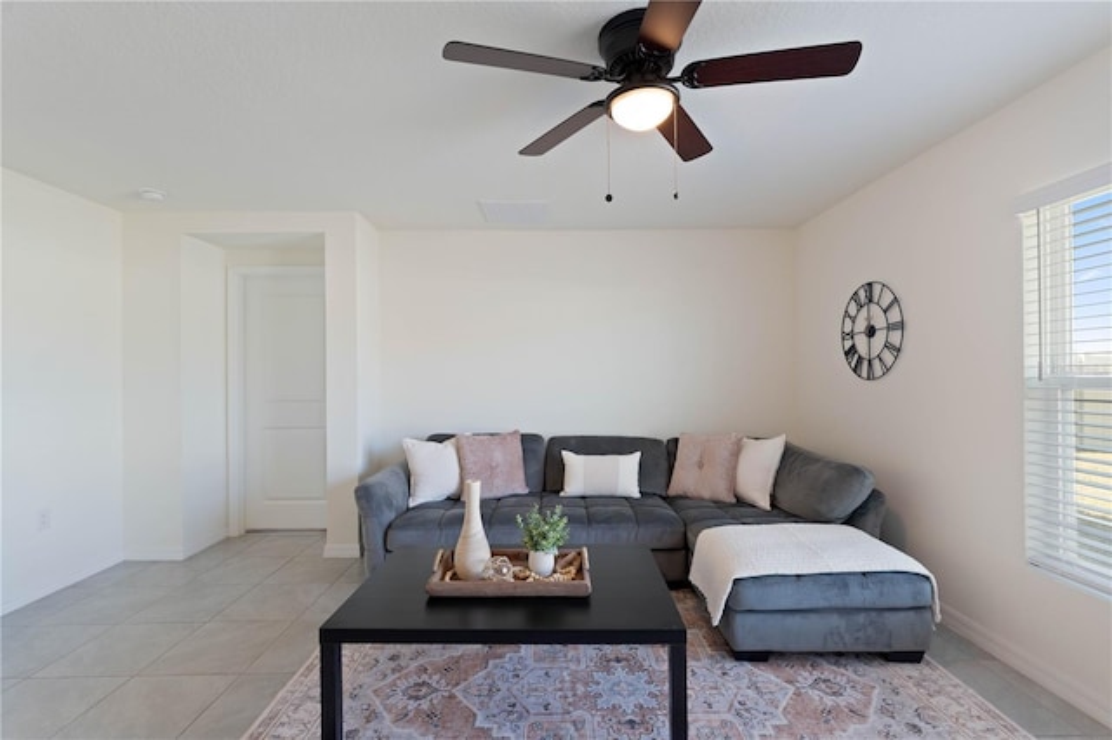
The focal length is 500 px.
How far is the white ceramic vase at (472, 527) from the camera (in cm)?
187.4
